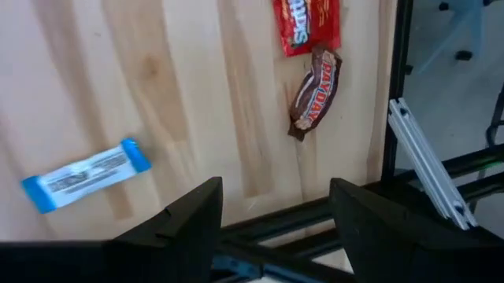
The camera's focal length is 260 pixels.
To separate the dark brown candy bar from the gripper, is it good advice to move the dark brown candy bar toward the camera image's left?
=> no
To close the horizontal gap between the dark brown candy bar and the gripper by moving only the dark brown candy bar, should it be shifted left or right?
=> left
